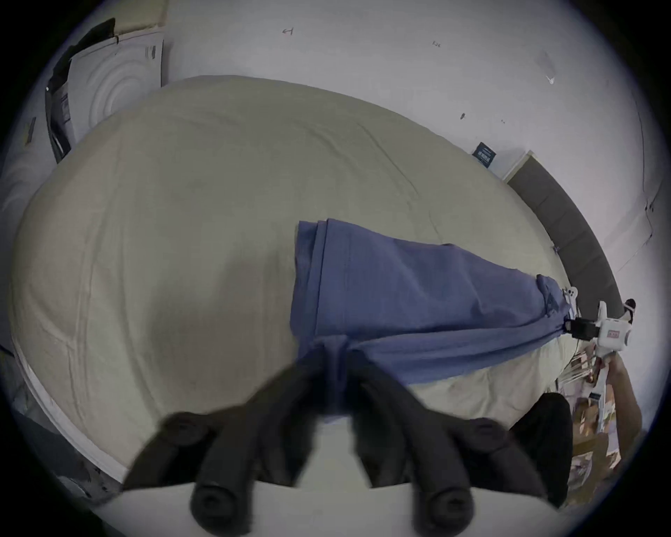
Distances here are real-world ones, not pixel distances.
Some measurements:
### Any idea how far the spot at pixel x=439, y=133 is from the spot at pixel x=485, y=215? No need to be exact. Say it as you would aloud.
Eighty-four centimetres.

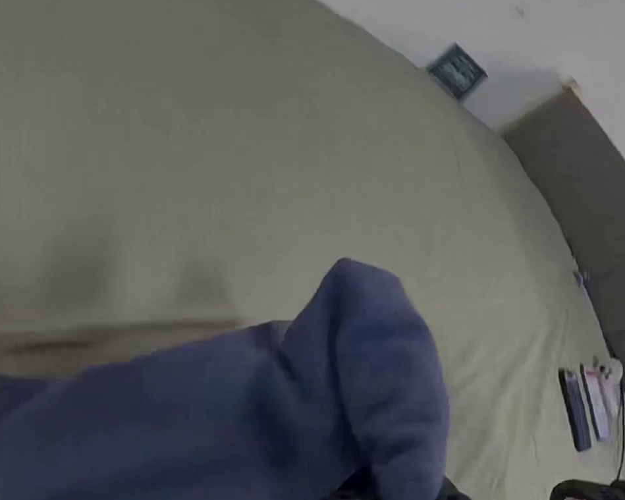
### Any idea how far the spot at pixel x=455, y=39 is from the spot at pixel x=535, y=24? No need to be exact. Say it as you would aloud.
Twenty-six centimetres.

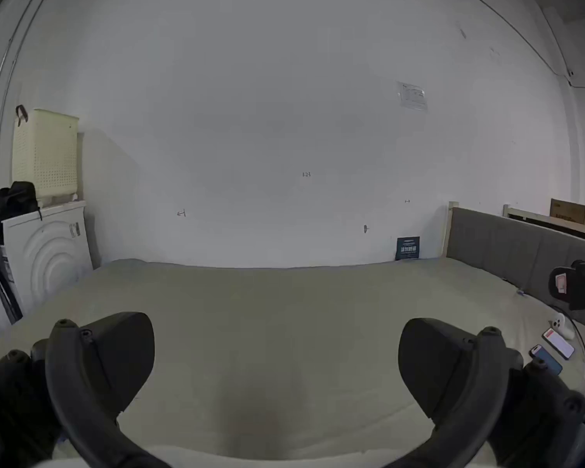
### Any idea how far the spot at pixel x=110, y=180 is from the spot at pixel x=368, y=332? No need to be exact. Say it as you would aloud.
One hundred forty-two centimetres.

